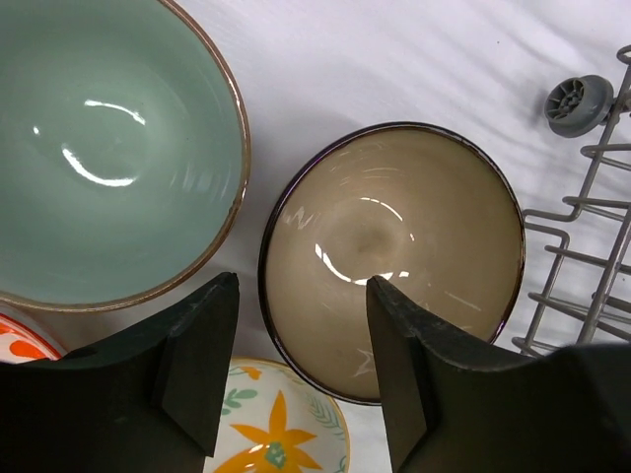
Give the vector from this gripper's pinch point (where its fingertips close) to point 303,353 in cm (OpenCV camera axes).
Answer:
(-0.1, 3.4, 2.4)

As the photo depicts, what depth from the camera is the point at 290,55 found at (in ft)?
0.663

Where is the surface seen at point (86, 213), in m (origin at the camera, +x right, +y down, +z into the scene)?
(-0.110, -0.014, 0.181)

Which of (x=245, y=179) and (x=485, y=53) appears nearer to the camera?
(x=245, y=179)

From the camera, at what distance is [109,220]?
0.600ft

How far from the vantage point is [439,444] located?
6.9 cm

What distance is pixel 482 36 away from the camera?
22.9 cm

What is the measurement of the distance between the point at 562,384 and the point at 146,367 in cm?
6.8

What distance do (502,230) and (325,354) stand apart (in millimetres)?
105

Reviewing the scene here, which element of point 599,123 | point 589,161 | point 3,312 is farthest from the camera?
point 589,161

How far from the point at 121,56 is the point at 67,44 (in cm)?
1.8

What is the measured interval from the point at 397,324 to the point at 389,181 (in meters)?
0.115

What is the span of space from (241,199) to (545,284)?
0.210m

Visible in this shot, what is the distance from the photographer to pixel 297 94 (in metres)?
0.206

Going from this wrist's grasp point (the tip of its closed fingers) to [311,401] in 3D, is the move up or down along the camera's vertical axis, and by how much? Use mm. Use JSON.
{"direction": "down", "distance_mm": 66}

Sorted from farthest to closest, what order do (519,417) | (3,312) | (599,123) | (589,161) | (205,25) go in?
(589,161) > (599,123) > (205,25) > (3,312) > (519,417)

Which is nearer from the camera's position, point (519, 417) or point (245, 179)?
point (519, 417)

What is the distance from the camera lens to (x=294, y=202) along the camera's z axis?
16.5cm

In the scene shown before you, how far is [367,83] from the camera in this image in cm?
21.5

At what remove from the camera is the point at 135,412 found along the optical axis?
69 millimetres

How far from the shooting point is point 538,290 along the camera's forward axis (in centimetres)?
26.6

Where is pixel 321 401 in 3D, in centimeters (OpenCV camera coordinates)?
(0.2, 7.9, 19.0)

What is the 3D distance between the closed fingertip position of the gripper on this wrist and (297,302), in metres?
0.043

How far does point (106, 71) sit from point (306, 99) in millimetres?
95

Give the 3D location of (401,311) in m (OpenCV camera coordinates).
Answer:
(0.023, 0.019, 0.104)

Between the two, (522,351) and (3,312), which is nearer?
(3,312)

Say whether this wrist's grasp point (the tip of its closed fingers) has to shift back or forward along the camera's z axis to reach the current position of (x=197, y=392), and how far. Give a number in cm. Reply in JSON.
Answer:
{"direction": "back", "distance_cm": 4.6}
